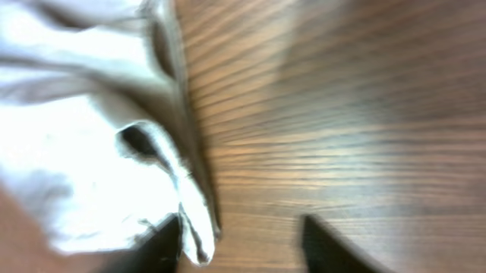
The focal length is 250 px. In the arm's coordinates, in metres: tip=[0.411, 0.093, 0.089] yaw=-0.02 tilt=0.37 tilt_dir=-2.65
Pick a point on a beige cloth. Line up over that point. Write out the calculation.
Beige cloth: at (66, 67)
Where the gripper would land: (287, 109)
Gap right in the picture ≈ -0.195 m
Gap up in the picture ≈ 0.009 m
Picture right, in the arm's axes = (cos(yaw), sin(yaw)) = (cos(-0.02), sin(-0.02)) = (1.000, -0.020)
Picture up, in the arm's axes = (-sin(yaw), cos(yaw)) = (0.020, 1.000)
Move = gap right * picture right + gap up * picture up = -0.195 * (1.000, -0.020) + 0.009 * (0.020, 1.000) = (-0.195, 0.013) m
Goal = tip + move = (0.411, 0.093) + (-0.195, 0.013) = (0.216, 0.106) m
Length of the move = sqrt((-0.195)^2 + 0.013^2) = 0.195 m
Lined up before moving (within 0.02 m)? 0.195 >= 0.02, so no
